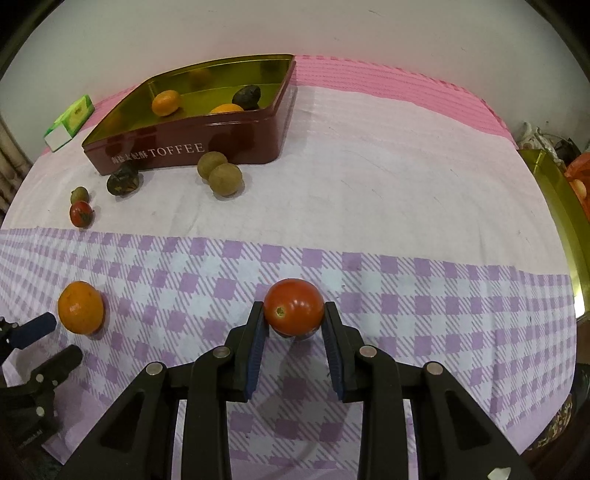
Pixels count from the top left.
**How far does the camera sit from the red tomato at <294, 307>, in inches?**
Estimated at 4.0 inches.

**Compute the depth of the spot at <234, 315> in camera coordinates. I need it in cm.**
12.8 centimetres, roughly.

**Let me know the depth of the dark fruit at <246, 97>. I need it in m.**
0.206 metres, roughly.

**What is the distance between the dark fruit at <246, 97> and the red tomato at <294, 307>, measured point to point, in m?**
Looks like 0.227 metres.

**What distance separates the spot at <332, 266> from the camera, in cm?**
It's about 14.1 centimetres away.

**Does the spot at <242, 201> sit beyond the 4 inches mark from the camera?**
Yes.

